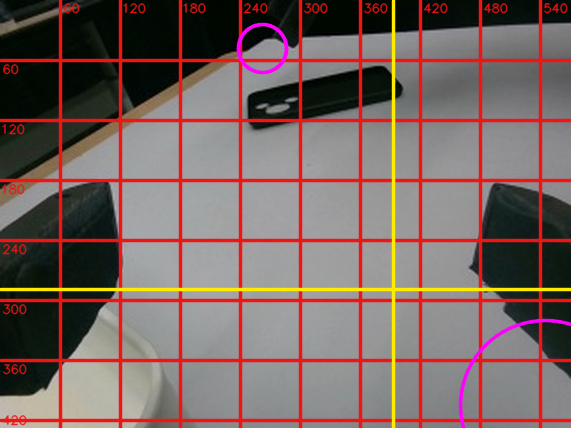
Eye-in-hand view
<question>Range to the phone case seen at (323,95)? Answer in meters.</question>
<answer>0.447</answer>
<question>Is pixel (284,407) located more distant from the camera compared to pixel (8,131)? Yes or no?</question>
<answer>no</answer>
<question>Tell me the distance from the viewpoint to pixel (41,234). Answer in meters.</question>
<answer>0.066</answer>
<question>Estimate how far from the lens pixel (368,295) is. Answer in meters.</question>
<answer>0.223</answer>
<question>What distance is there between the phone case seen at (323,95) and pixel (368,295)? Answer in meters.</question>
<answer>0.289</answer>
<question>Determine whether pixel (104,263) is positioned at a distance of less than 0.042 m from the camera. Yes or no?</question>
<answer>no</answer>
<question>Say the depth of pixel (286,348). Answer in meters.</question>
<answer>0.206</answer>
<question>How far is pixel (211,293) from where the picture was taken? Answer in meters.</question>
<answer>0.247</answer>
